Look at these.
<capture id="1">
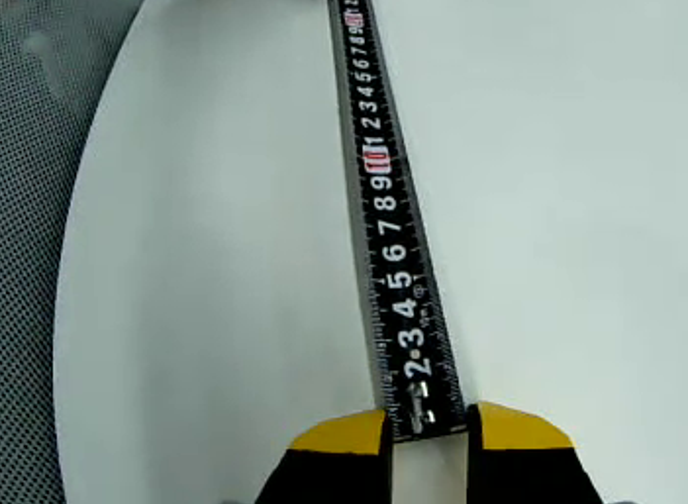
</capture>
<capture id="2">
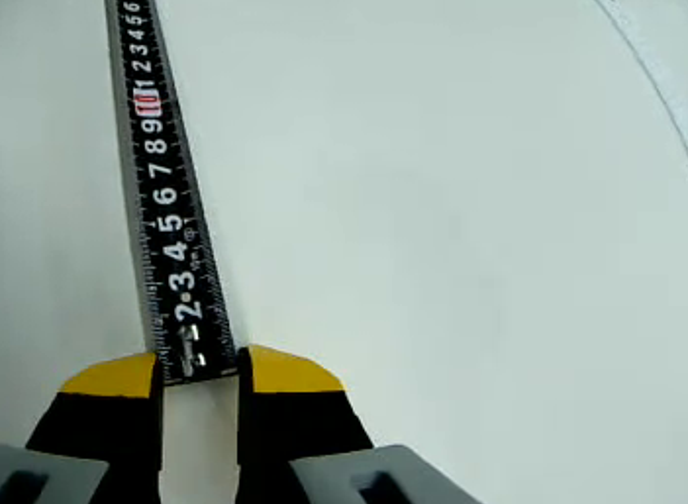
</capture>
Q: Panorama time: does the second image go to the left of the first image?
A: No.
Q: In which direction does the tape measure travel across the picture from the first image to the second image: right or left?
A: Left.
